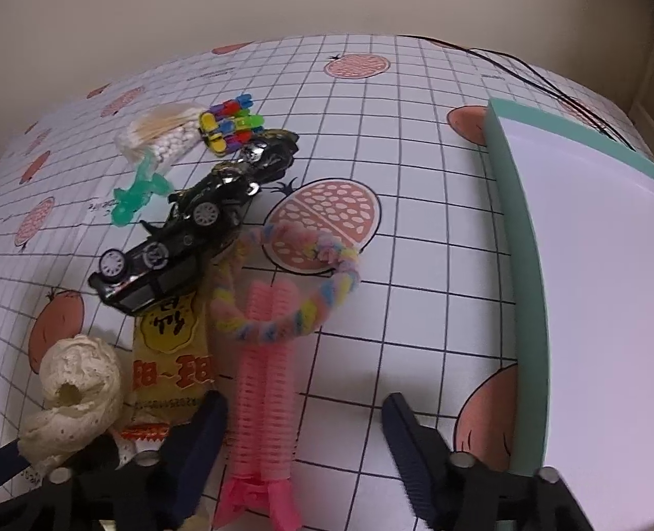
What distance separates the pink hair roller at x=266, y=402 from the camera? Give it in mm. Leave out the unit.
Answer:
110
What distance separates the spot at pixel x=182, y=162 from the camera? Give it in mm. Leave out the unit.
Answer:
213
What distance separates the spot at pixel x=385, y=490 from the camera? Give it in mm. Leave out the unit.
Answer:
101
What distance separates the spot at pixel x=281, y=348 from the camera? Give it in mm. Leave out the unit.
Answer:
122
What distance separates the spot at pixel x=380, y=72 from the camera? Give it in mm. Leave out the unit.
Answer:
247
What distance separates the spot at pixel x=58, y=194 from the camera? Give it in mm. Leave out the unit.
Answer:
241
Please report the distance between the lens and the spot at pixel x=345, y=267. Give it in mm. Leave out the unit.
Answer:
147
camera to the spot at pixel x=305, y=528 distance pls
Give it in mm. Leave out the unit.
Answer:
95
